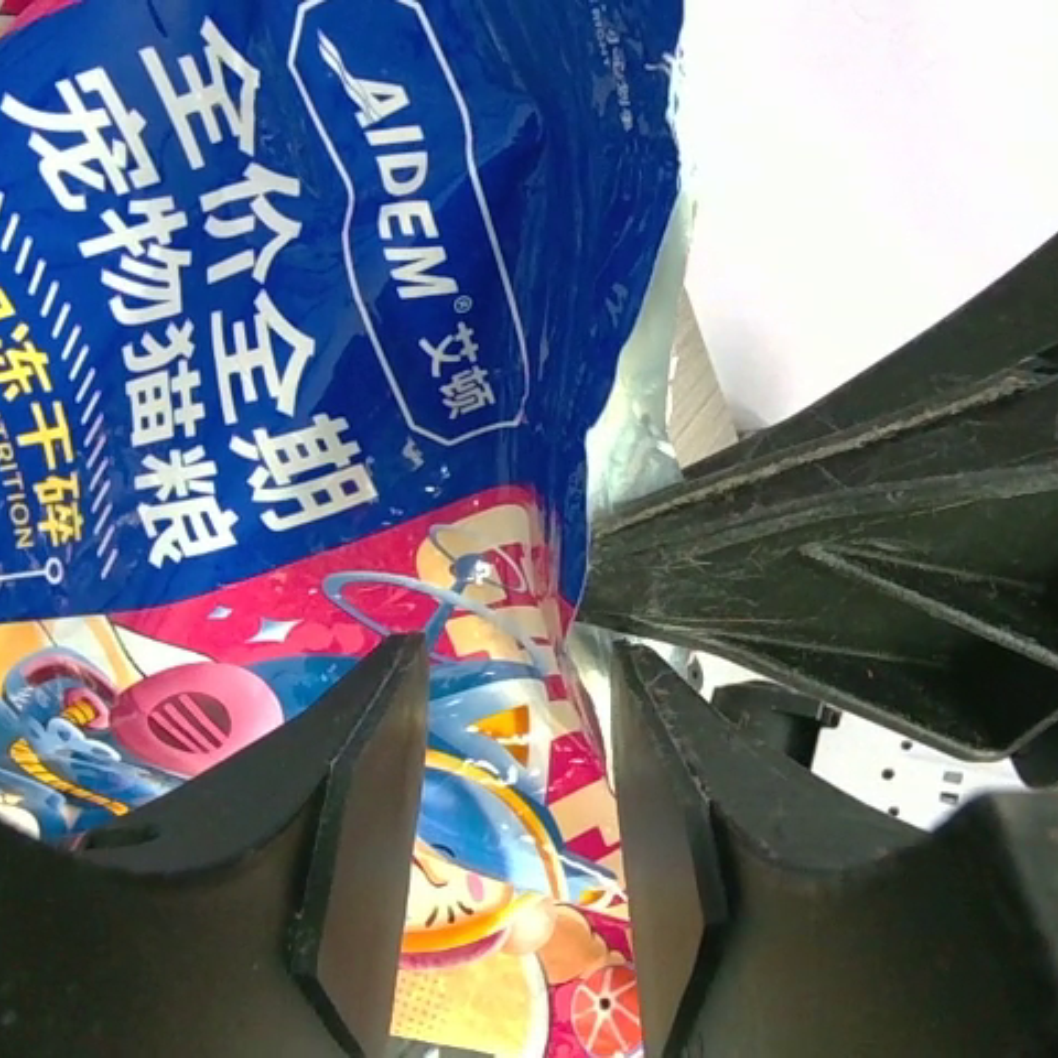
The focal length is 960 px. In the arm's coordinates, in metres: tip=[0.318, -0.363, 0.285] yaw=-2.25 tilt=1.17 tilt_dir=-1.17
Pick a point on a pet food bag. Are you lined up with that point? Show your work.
Pet food bag: pixel (164, 309)
Where the gripper would land if it went straight down: (330, 639)
Error right in the image ≈ -0.035 m
Error up in the image ≈ 0.056 m
Image right, in the arm's axes = (cos(yaw), sin(yaw)) = (cos(-2.25), sin(-2.25)) = (-0.628, -0.778)
Image up, in the arm's axes = (-sin(yaw), cos(yaw)) = (0.778, -0.628)
Move = error right · image right + error up · image up = -0.035 · (-0.628, -0.778) + 0.056 · (0.778, -0.628) = (0.066, -0.008) m
Target = tip + move = (0.318, -0.363) + (0.066, -0.008) = (0.384, -0.371) m
Distance to move = √(0.066² + (-0.008)²) = 0.066 m
Lined up (within 0.02 m)? 0.066 ≥ 0.02, so no
